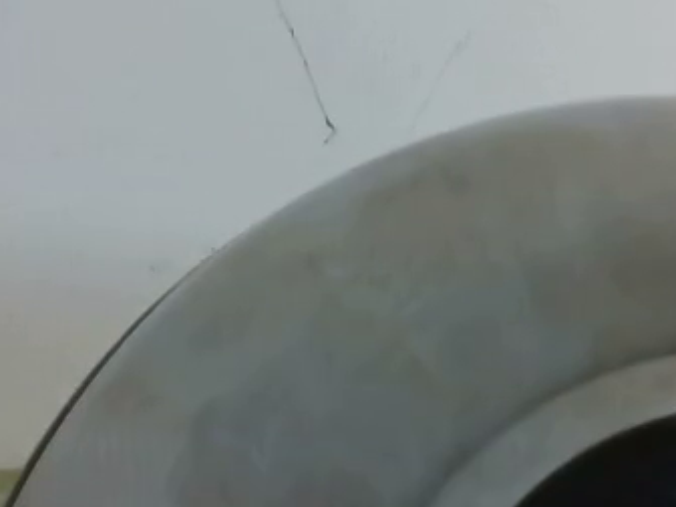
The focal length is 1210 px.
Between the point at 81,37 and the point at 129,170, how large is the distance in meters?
0.06

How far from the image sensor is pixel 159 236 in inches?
19.62

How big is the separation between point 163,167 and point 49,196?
0.146ft

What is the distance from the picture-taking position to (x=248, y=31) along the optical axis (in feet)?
1.47

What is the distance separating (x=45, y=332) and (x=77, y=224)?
0.06 m

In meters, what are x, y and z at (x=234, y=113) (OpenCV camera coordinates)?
(-0.040, -0.053, 0.471)

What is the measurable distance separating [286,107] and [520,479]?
33.7 cm

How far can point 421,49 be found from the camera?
1.606 ft

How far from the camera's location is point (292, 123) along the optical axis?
0.49 meters

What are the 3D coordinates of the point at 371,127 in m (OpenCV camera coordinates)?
(0.014, -0.052, 0.506)

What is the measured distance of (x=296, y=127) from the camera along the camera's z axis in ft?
1.61

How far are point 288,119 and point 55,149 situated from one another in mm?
92

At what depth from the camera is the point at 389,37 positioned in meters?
0.48

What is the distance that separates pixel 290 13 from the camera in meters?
0.45

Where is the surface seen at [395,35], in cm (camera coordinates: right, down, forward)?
(2.2, -8.4, 47.8)

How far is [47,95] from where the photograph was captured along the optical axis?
1.415 ft

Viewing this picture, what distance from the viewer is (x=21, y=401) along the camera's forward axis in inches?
20.85
